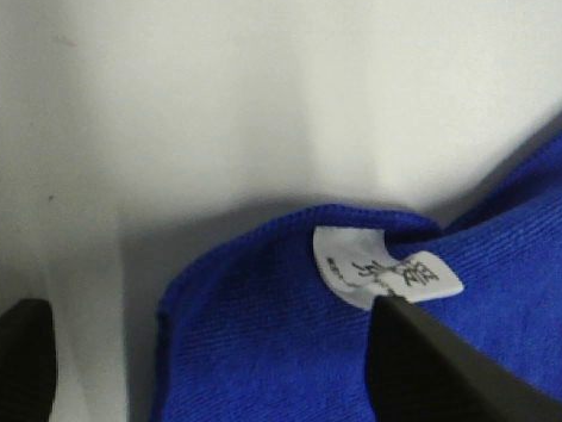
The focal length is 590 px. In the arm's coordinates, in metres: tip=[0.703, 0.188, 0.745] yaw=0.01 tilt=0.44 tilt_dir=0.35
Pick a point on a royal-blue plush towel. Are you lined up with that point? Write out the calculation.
Royal-blue plush towel: pixel (262, 411)
Spot straight below the gripper: (185, 316)
Gap right in the picture ≈ 0.024 m
Gap up in the picture ≈ -0.032 m
Picture right, in the arm's axes = (cos(yaw), sin(yaw)) = (cos(0.01), sin(0.01)) = (1.000, 0.010)
Picture up, in the arm's axes = (-sin(yaw), cos(yaw)) = (-0.010, 1.000)
Move = gap right * picture right + gap up * picture up = 0.024 * (1.000, 0.010) + (-0.032) * (-0.010, 1.000) = (0.024, -0.032) m
New position = tip + move = (0.703, 0.188) + (0.024, -0.032) = (0.727, 0.156) m
Length of the move = sqrt(0.024^2 + (-0.032)^2) = 0.040 m
Lined up (within 0.02 m)? 0.040 >= 0.02, so no
